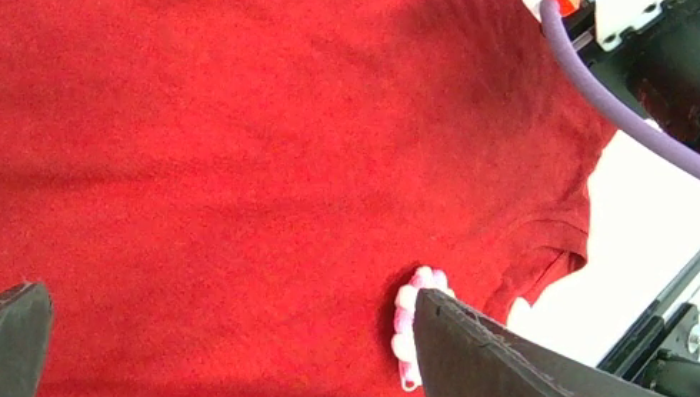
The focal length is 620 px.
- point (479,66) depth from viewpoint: 397 mm
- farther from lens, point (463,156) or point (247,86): point (463,156)
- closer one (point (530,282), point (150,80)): point (150,80)
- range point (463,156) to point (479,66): 56 mm
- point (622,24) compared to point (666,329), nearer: point (622,24)
